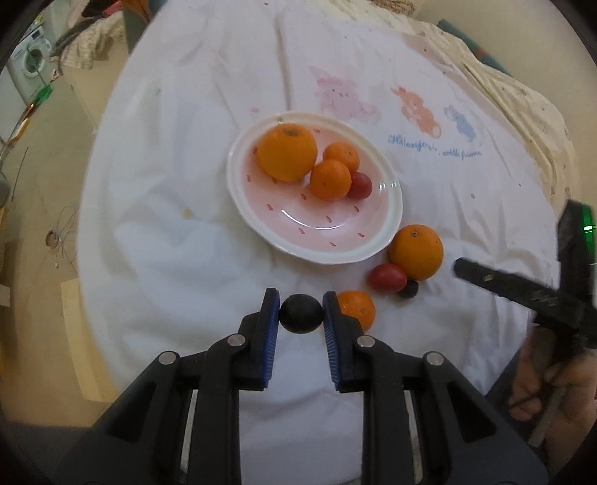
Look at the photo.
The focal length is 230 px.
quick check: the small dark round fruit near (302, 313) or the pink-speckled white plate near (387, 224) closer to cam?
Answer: That's the small dark round fruit.
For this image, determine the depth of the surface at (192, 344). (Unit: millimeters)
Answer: Maybe 155 mm.
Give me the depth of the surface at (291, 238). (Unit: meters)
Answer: Looks like 0.214 m.
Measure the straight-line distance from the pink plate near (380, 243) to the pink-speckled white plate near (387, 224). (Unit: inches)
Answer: I'd say 1.2 in.
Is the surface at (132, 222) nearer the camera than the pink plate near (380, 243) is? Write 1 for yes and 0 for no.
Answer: 1
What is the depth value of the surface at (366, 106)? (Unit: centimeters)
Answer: It's roughly 32.6 cm from the lens.
